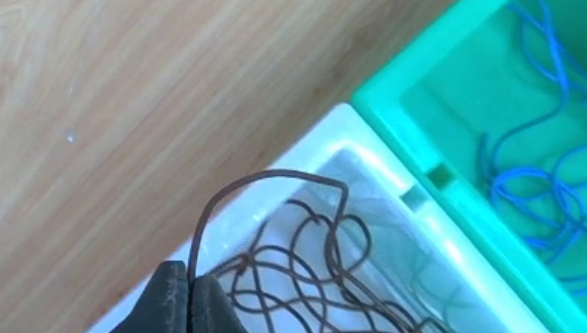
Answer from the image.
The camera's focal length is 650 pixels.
> distance from the surface at x=548, y=74 to the surface at x=136, y=240?
18.2 centimeters or so.
> Measure the surface at x=399, y=262 to the surface at x=425, y=86, straight line.
Looks like 7.8 centimeters.
> Checking: how far is the surface at x=274, y=175 from the surface at x=542, y=160?
They're about 14.6 centimeters apart.
